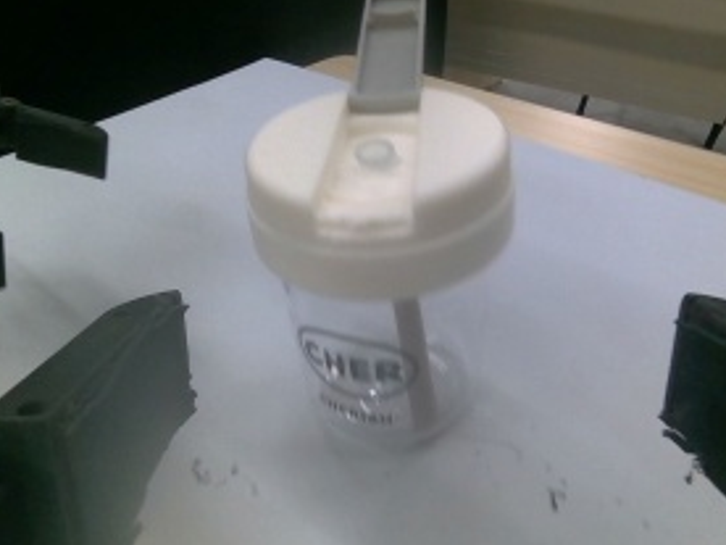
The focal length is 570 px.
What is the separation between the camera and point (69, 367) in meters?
0.071

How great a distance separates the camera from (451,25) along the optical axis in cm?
157.3

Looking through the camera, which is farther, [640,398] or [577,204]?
[577,204]

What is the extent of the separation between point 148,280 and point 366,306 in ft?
0.628

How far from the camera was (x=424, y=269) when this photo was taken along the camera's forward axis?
0.149 metres

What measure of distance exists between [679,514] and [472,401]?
0.081 meters

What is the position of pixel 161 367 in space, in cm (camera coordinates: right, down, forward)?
(-2.9, 1.4, 8.3)

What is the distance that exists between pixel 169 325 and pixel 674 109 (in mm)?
1500

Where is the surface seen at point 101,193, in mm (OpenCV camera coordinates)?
(-179, -54, 395)

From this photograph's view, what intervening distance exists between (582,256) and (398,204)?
18.7 cm

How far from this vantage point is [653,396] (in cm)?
22.4

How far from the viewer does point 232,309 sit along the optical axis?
0.946 ft

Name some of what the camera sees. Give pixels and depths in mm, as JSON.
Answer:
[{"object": "cream lid", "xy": [382, 204], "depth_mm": 143}]

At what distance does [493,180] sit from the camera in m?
0.149

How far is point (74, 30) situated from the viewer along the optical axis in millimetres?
703

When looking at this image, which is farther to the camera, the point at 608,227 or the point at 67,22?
the point at 67,22

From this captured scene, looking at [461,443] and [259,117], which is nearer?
[461,443]

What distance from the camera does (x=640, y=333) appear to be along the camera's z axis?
0.251 meters
